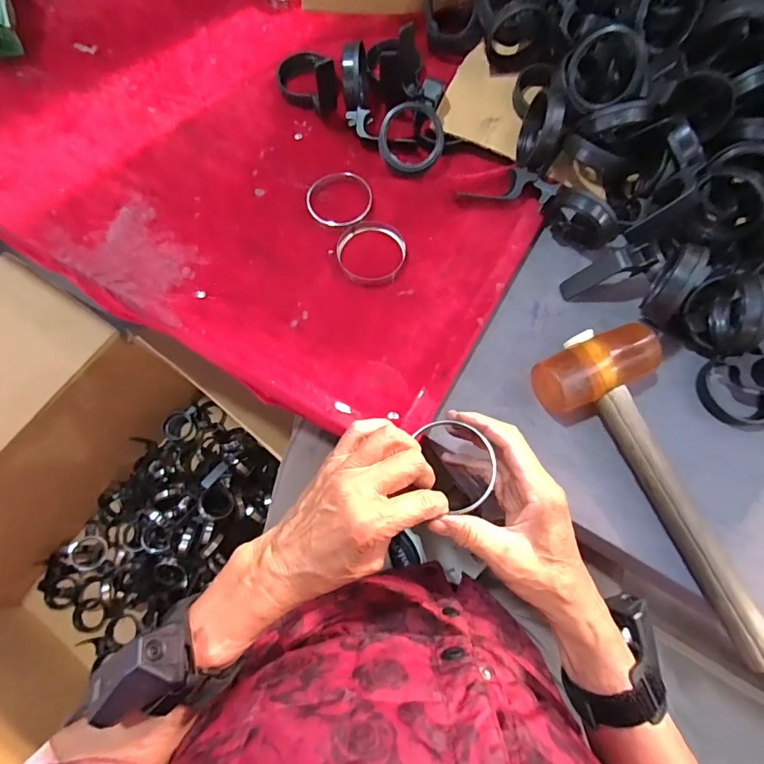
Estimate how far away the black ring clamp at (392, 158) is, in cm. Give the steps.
Edge pixels: (411, 100), (410, 176)
Actual size: about 8.4 cm
Apparent size = sqrt((411 - 410)^2 + (176 - 100)^2) = 76 px
Focal length: about 440 px
Depth = focal length * actual size / apparent size = 440 * 8.4 / 76 = 48.6 cm
